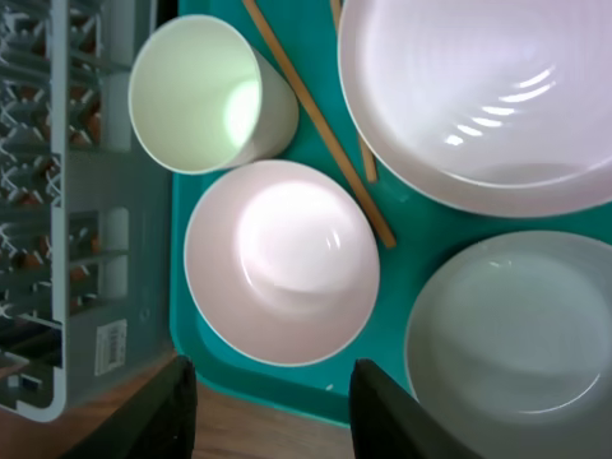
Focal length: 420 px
> does the spot at pixel 69,259 exceed 0.1m in distance from the camera
(yes/no)
Yes.
> Estimate depth: the spot at pixel 218,404.
Roughly 0.321m from the viewpoint.
> Is the separation between the spot at pixel 249,380 and the camera under 0.16m? (yes/no)
No.
> Ranking the spot at pixel 246,244 and the spot at pixel 523,259 by distance from the camera, which comes out farther?
The spot at pixel 246,244 is farther.
